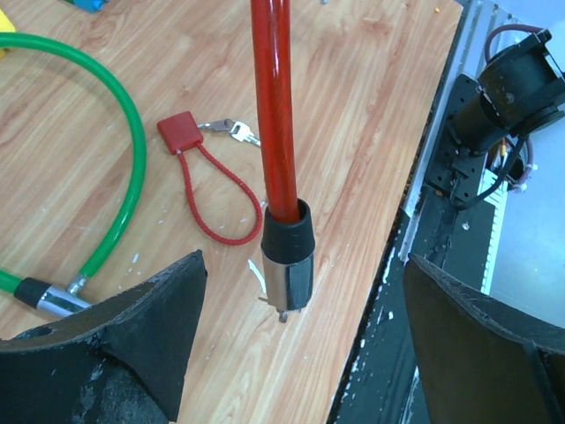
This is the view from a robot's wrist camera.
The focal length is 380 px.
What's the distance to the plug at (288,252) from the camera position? The depth is 163 millimetres.
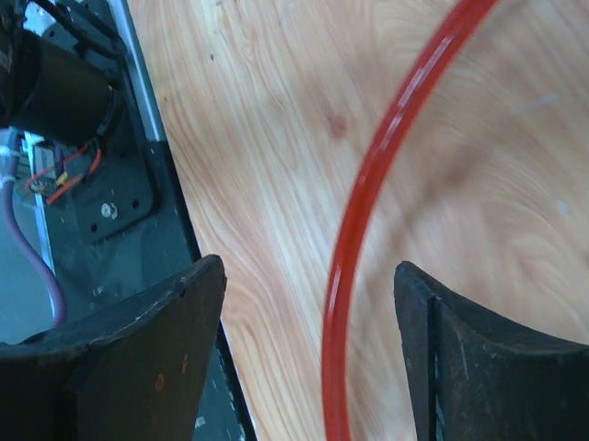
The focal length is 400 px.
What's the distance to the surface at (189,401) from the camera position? The depth is 113 millimetres.
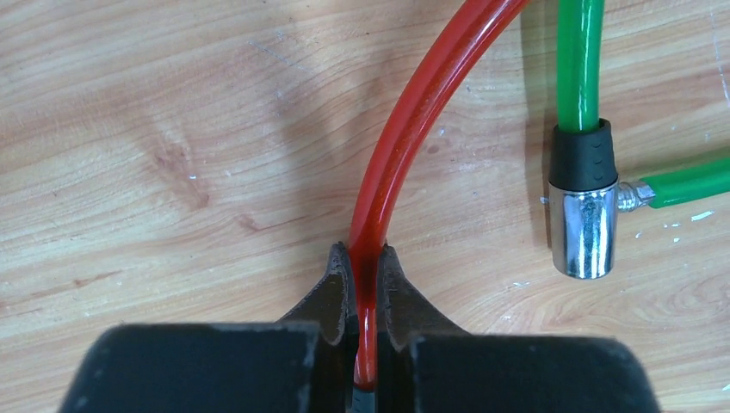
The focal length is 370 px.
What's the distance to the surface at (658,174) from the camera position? The depth is 145 millimetres.
